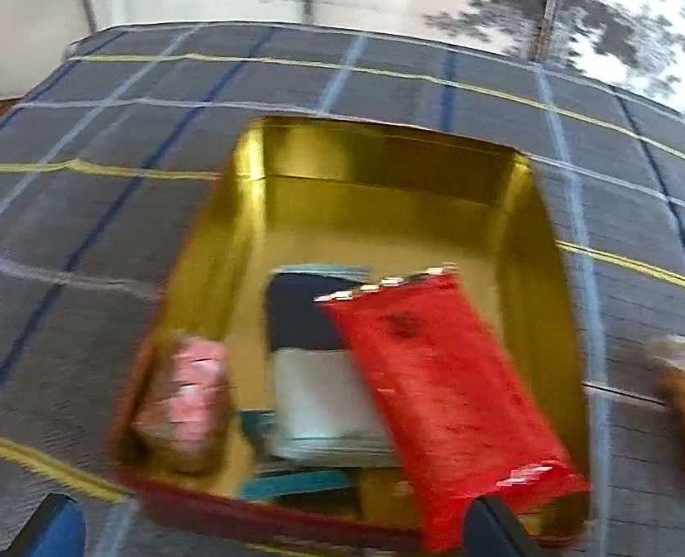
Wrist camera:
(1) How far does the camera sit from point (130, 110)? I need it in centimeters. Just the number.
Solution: 41.3
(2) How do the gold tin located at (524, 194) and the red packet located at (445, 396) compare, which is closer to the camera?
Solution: red packet
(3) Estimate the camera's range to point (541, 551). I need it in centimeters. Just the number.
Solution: 7.8
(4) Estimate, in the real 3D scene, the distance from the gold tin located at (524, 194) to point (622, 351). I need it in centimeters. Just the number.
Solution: 10.9
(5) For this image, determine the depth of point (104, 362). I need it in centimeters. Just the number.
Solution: 23.2
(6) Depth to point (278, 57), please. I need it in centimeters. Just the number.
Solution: 49.5
